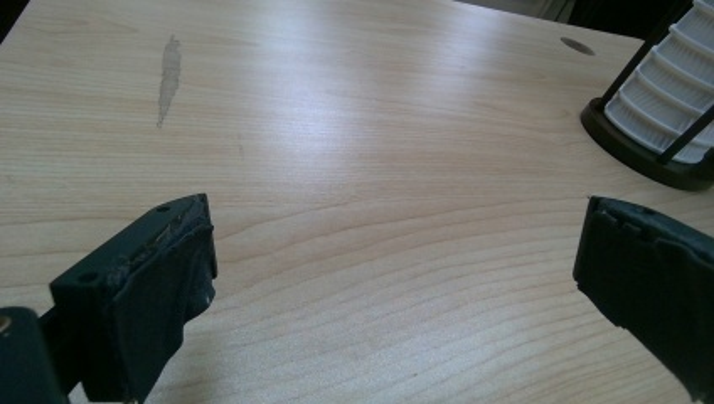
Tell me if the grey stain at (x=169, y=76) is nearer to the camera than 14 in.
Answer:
yes
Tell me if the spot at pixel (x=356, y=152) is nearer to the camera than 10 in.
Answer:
yes
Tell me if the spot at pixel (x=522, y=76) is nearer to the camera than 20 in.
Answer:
yes
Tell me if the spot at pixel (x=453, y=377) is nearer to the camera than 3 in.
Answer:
no
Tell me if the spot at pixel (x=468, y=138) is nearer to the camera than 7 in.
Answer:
no
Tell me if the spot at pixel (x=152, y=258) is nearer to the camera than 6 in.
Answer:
yes
